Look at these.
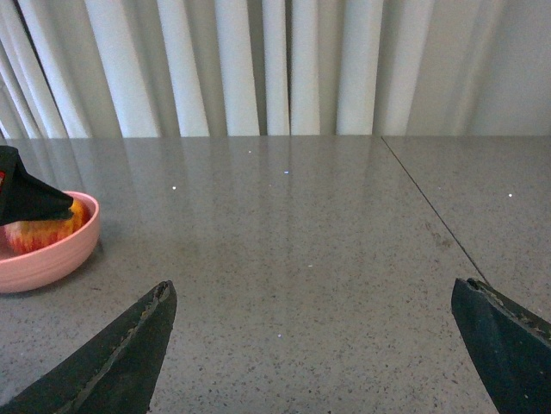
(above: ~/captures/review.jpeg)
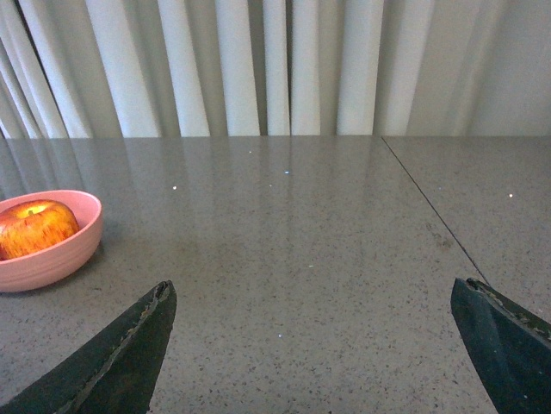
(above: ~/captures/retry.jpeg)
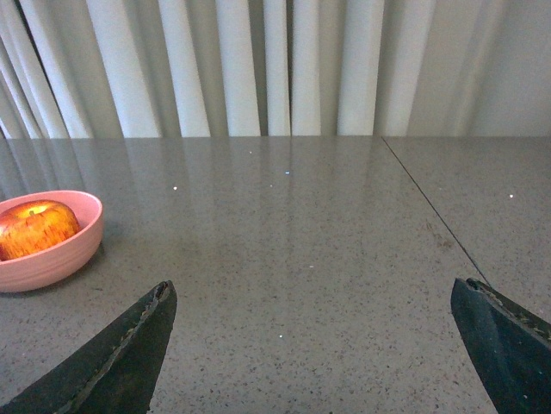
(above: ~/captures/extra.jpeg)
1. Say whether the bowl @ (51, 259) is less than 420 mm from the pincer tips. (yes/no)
yes
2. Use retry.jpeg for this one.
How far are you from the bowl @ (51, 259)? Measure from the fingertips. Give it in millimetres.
272 mm
